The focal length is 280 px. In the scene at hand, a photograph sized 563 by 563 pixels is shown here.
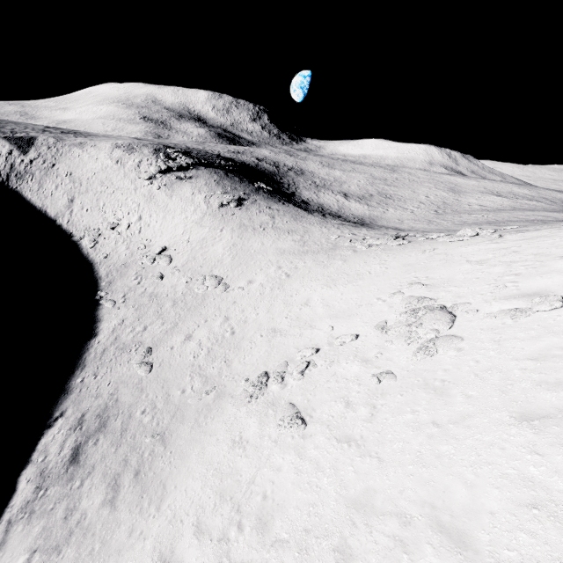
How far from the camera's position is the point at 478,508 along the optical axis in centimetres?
614

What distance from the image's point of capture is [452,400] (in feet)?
29.1

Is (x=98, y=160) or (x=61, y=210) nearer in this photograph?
(x=61, y=210)

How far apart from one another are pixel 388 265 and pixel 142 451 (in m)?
19.4

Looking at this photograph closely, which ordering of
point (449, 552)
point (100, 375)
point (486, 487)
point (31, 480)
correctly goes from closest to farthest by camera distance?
point (449, 552) → point (486, 487) → point (31, 480) → point (100, 375)

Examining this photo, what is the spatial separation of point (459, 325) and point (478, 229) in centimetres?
1378

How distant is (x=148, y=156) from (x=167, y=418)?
46388 millimetres

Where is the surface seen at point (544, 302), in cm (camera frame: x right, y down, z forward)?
(962, 75, 1027)

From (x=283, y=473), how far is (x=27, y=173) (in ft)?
173

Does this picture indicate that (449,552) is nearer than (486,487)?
Yes

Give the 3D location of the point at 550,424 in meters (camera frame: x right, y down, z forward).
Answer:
(6.52, 3.47, 6.83)

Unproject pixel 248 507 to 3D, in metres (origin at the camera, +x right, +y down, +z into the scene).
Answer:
(-1.07, 7.30, 9.11)

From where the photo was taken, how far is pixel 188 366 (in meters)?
19.0

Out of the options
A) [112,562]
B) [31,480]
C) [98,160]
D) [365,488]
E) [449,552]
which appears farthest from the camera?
[98,160]

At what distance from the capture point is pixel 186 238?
121ft

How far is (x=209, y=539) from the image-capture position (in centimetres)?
864

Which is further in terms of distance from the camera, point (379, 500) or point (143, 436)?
point (143, 436)

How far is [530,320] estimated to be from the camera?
10070 millimetres

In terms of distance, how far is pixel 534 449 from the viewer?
655cm

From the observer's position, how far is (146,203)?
136ft

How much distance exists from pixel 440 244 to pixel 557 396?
16705 millimetres

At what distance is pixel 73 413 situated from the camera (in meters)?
16.5

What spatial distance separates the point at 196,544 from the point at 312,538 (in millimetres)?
3865
